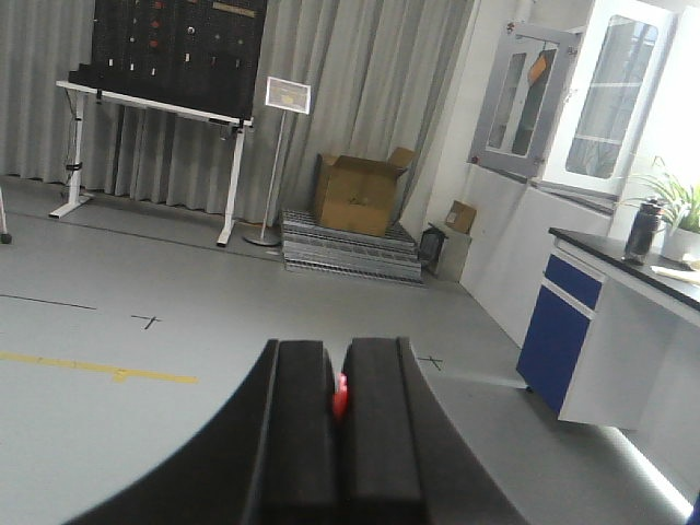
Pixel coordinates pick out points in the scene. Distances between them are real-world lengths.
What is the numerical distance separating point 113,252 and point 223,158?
4.350ft

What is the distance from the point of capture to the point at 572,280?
7.178ft

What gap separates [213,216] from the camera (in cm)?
422.8

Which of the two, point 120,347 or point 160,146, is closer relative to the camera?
point 120,347

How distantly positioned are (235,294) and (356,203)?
1.285 m

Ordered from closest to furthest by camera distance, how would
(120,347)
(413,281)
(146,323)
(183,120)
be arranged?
(120,347)
(146,323)
(413,281)
(183,120)

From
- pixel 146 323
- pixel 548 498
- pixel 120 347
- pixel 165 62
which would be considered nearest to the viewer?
pixel 548 498

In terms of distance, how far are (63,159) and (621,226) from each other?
371.4 cm

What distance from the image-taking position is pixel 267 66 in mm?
3971

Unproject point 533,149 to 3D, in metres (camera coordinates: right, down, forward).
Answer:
(1.152, -0.532, 3.210)

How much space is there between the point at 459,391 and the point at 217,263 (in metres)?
1.634

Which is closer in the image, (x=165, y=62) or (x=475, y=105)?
(x=165, y=62)

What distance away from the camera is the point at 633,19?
7.174 ft

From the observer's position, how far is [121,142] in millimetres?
4002

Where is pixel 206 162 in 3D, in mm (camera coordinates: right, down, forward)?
(-1008, -585, 4114)

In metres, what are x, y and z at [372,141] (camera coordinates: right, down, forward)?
(0.271, -0.780, 4.312)

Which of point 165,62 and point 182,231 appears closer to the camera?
point 165,62

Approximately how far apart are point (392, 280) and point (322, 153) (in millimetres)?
1271

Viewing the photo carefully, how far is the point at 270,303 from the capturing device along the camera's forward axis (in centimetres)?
282.6

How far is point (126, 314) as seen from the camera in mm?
2369

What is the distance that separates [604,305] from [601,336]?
0.124m

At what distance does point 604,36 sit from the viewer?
2192 mm

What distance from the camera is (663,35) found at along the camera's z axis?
7.307ft
